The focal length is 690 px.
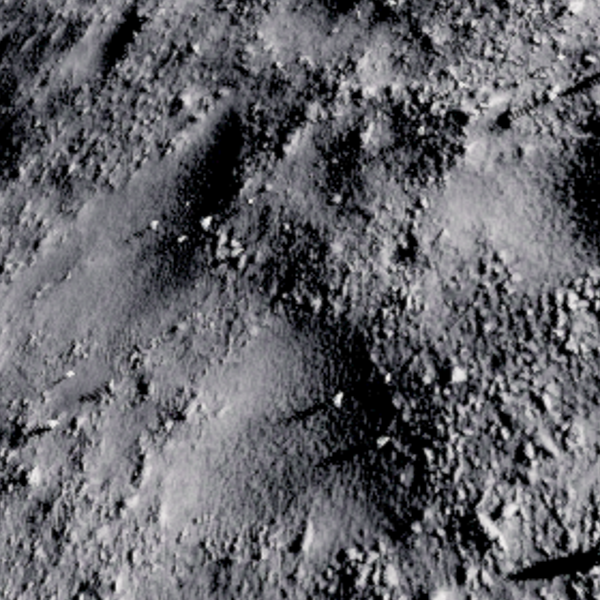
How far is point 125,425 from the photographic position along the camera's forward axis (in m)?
2.83

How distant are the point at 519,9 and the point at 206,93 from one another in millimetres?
1831

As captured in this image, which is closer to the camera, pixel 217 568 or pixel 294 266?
pixel 217 568

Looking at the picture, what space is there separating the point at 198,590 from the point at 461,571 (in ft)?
2.93

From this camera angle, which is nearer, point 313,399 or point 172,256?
point 313,399

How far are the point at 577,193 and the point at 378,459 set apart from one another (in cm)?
118

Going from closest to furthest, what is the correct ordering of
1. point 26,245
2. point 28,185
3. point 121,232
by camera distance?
point 121,232 → point 26,245 → point 28,185

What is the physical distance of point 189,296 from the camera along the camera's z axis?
3.12m

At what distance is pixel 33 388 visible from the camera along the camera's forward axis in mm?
3275

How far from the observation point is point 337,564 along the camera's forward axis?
6.56 ft

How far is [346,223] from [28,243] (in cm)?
217

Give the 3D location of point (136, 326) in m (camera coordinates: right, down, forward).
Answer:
(-0.72, 0.14, 3.18)

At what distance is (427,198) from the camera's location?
275 cm

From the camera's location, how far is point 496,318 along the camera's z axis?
2253 millimetres

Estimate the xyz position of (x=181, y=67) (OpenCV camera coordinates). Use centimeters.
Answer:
(-72, -142, 459)

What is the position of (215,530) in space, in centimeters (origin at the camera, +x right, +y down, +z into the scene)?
(-28, 79, 230)

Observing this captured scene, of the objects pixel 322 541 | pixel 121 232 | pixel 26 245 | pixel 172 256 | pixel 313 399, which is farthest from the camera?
pixel 26 245

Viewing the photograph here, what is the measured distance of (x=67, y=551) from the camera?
101 inches

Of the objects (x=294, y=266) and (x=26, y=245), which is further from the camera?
(x=26, y=245)

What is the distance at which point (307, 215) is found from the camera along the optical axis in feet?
10.0

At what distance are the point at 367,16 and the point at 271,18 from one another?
2.62 feet

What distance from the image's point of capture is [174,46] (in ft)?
15.9

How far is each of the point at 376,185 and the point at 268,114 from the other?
994 millimetres
